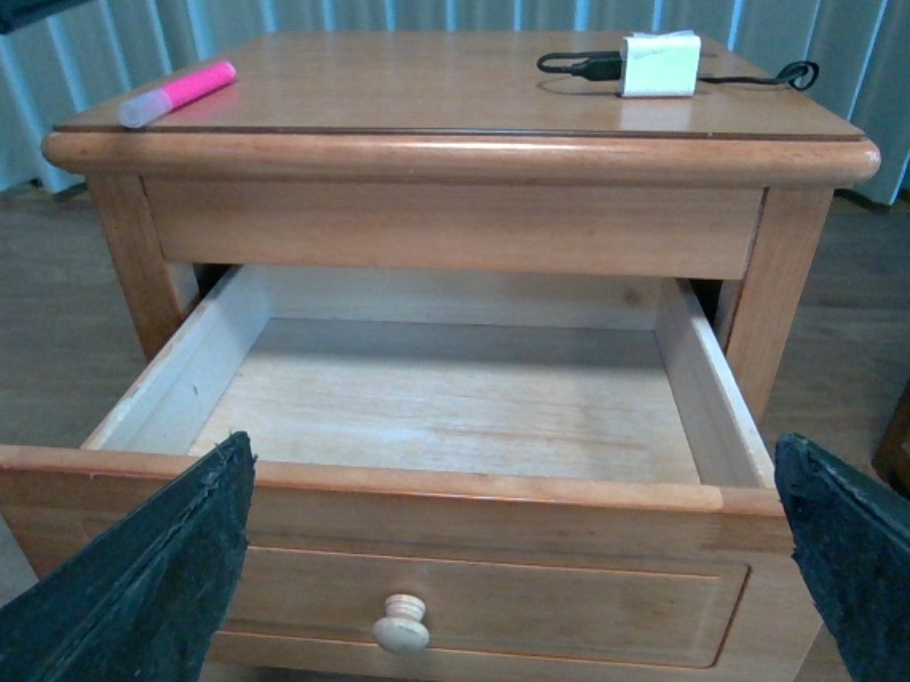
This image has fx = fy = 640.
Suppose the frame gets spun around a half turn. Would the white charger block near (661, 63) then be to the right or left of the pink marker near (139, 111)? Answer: left
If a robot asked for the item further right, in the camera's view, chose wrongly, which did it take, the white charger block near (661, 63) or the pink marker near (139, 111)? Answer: the pink marker
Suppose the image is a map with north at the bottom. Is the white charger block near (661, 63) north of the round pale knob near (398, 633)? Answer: no
